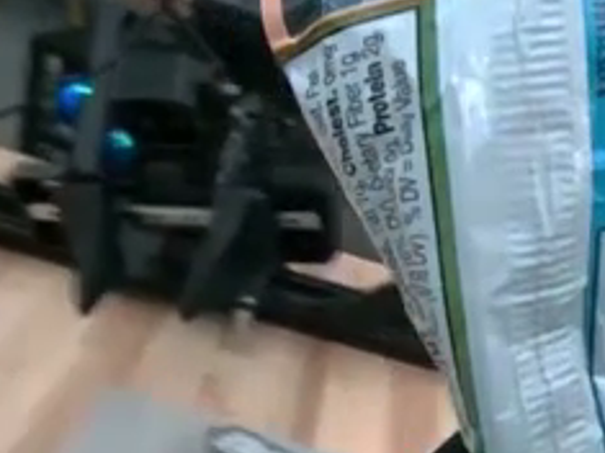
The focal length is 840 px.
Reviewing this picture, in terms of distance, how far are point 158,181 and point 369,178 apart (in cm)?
44.9

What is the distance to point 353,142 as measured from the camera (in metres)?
0.085

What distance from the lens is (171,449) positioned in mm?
541

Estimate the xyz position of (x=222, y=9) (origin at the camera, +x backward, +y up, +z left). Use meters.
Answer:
(-0.523, 0.125, 0.043)

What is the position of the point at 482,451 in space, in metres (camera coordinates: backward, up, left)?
(-0.081, -0.023, -0.018)

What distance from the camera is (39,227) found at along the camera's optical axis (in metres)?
0.739

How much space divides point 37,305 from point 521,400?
0.615 meters

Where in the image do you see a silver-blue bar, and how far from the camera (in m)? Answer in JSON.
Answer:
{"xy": [529, 238], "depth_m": 0.078}

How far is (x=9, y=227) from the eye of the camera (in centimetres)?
73.0

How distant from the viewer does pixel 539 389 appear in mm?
79

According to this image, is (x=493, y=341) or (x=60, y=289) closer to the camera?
(x=493, y=341)

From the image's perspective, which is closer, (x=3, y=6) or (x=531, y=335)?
(x=531, y=335)

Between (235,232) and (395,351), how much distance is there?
28.7 cm

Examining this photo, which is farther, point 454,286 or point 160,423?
point 160,423

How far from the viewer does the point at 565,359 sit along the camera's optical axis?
0.257 ft

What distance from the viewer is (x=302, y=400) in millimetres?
627

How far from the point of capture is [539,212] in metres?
0.078
